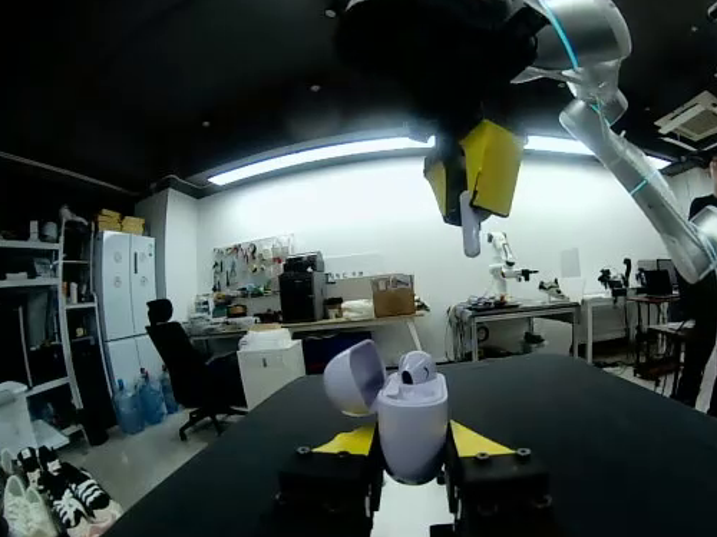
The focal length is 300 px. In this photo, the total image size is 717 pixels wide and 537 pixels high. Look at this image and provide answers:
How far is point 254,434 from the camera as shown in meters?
0.398

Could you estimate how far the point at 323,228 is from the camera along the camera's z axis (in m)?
3.386

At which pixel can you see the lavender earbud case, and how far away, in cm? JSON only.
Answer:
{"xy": [413, 430], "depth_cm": 8.4}

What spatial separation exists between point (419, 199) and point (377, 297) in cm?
130.2

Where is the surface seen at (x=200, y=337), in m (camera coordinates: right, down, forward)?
(-1.745, 0.661, 2.899)

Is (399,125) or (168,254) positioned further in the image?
(168,254)

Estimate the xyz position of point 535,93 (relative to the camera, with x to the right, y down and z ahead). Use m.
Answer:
(1.891, -2.155, 2.663)

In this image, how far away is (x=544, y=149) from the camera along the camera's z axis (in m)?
2.755

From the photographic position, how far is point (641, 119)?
2276mm

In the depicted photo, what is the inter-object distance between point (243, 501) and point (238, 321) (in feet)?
9.976

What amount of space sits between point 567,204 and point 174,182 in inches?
188.02

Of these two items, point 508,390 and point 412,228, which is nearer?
point 508,390

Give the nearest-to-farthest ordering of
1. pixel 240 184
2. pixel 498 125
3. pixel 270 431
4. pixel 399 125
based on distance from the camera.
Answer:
pixel 498 125
pixel 270 431
pixel 399 125
pixel 240 184

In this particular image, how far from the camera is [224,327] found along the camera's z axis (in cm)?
291.2

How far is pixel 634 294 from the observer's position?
2041 mm

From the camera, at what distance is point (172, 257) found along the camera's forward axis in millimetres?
3275

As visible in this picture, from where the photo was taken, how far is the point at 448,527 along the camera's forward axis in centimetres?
12.6

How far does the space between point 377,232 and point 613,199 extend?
117.37 inches
